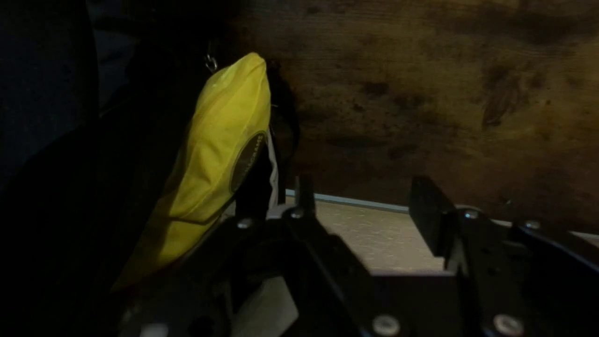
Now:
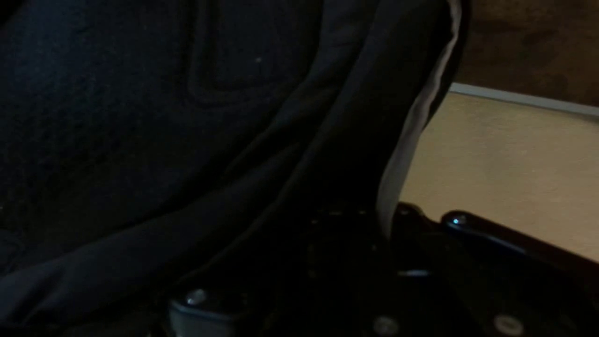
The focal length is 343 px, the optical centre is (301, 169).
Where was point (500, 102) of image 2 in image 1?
[384, 214]
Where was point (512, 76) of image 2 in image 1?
[388, 189]
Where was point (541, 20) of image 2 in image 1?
[400, 135]
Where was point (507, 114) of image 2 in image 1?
[390, 228]
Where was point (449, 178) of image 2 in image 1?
hidden
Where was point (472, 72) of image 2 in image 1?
[348, 185]
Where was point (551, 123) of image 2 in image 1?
hidden
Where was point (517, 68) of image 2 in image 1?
[390, 180]
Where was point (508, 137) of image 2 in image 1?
[387, 258]
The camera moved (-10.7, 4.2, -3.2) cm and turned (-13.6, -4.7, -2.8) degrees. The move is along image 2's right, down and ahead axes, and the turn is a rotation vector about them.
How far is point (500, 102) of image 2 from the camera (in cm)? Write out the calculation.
Same point in image 1: (384, 214)
Lens distortion: small
Without the rotation = (384, 214) rotated by (13.6, 4.7, 2.8) degrees = (414, 137)
Parallax in x = 414 − 500 = -86 px
Pixels from centre = 414 − 301 = 113 px
Depth = (focal length × move right − pixels from centre × move ahead) ÷ parallax = (343 × (-10.7) − 113 × (-3.2)) ÷ (-86) = (-3670.1 − (-361.6)) ÷ (-86) = -3308.5 ÷ (-86) = 38.5 cm
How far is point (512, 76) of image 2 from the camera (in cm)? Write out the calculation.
Same point in image 1: (388, 189)
Lens distortion: small
Without the rotation = (388, 189) rotated by (13.6, 4.7, 2.8) degrees = (421, 112)
Parallax in x = 421 − 512 = -91 px
Pixels from centre = 421 − 301 = 120 px
Depth = (focal length × move right − pixels from centre × move ahead) ÷ parallax = (343 × (-10.7) − 120 × (-3.2)) ÷ (-91) = (-3670.1 − (-384)) ÷ (-91) = -3286.1 ÷ (-91) = 36.1 cm
